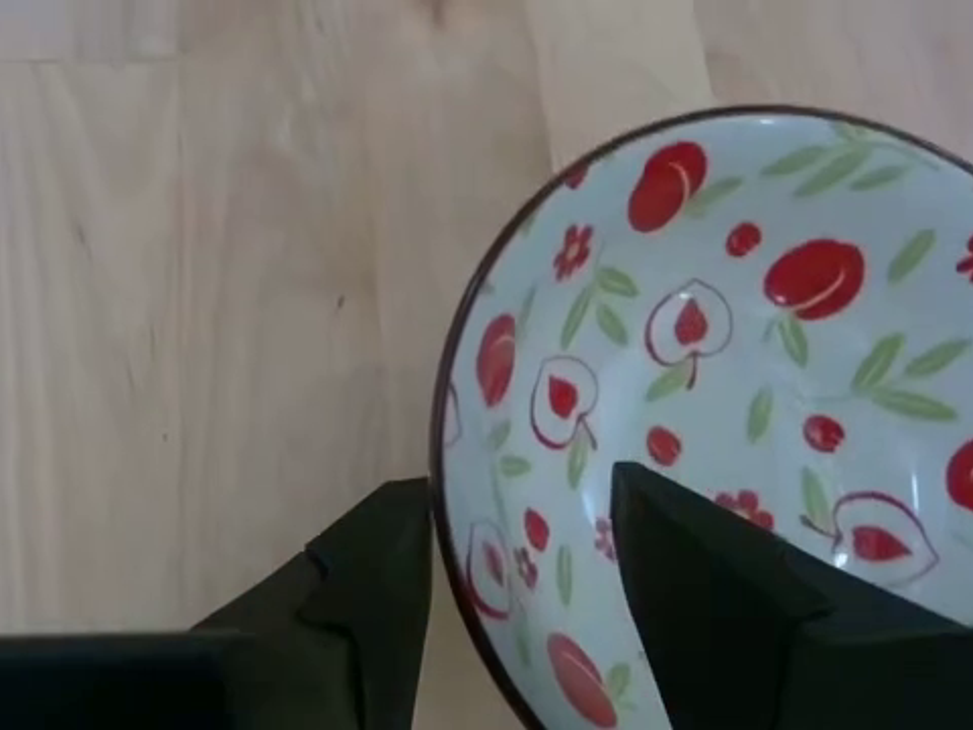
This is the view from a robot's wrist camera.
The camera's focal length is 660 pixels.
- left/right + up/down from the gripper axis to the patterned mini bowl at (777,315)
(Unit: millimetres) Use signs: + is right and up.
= (55, 21)
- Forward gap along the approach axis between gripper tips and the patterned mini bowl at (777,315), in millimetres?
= 31
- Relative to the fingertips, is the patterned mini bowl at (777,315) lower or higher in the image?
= higher
